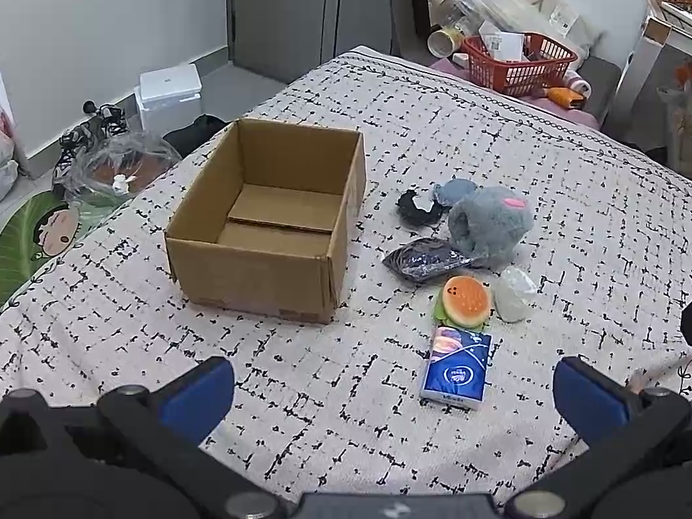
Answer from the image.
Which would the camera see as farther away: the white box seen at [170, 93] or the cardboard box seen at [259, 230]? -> That's the white box.
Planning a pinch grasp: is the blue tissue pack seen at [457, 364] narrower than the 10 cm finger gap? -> Yep
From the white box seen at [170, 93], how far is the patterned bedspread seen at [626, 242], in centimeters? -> approx 128.5 cm
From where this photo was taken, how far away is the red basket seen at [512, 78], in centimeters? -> 82.9 cm or so.
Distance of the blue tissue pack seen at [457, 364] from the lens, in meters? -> 0.412 m.
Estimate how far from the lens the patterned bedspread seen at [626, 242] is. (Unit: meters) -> The camera is 0.577 m from the patterned bedspread seen at [626, 242].
